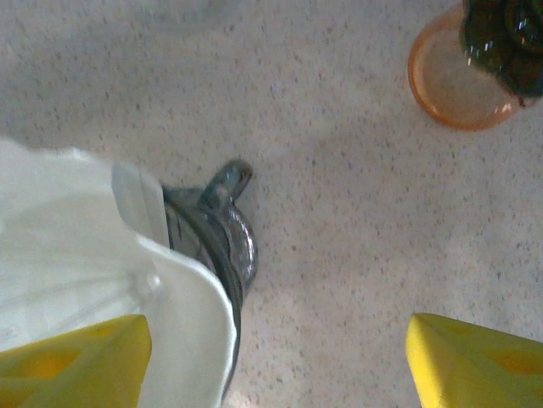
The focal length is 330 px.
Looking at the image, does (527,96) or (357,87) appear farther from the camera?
(357,87)

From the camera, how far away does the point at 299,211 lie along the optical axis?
0.926 feet

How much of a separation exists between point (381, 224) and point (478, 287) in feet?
0.33

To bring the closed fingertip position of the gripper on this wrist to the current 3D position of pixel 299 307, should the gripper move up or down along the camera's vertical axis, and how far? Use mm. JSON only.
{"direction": "down", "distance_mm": 49}

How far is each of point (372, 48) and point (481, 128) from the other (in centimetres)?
11.6

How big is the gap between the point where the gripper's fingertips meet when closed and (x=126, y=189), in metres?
0.07

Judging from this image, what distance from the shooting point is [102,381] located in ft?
0.23

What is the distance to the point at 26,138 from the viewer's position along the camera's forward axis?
27.4 centimetres

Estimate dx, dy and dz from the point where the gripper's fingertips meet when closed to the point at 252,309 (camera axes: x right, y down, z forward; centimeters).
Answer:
(-1.8, 5.1, 18.4)

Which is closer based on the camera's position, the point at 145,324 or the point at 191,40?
the point at 145,324

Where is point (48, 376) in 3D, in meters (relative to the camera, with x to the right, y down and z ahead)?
(-0.049, 0.037, 0.073)

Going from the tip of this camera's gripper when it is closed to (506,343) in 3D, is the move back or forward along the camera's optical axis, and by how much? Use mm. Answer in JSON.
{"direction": "back", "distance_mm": 22}

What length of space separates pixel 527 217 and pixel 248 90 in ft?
0.88

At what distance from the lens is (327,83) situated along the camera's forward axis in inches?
11.32

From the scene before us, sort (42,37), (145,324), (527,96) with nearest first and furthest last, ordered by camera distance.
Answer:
(145,324) → (527,96) → (42,37)

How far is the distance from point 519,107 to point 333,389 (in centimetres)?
29.5

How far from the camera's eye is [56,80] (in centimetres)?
27.7

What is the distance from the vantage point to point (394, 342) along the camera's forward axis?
282mm

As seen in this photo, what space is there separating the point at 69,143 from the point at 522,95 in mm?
332

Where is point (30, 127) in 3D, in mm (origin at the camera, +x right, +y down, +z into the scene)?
(-203, -67, 274)

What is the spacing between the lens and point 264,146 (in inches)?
11.14

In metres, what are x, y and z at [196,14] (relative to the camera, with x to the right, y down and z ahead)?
(-0.066, -0.166, 0.284)

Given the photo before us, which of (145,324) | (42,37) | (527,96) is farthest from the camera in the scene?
(42,37)

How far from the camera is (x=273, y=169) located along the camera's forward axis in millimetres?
283

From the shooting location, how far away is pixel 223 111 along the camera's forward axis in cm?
28.2

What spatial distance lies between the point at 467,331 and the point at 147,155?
26.2 centimetres

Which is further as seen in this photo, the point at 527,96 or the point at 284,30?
the point at 284,30
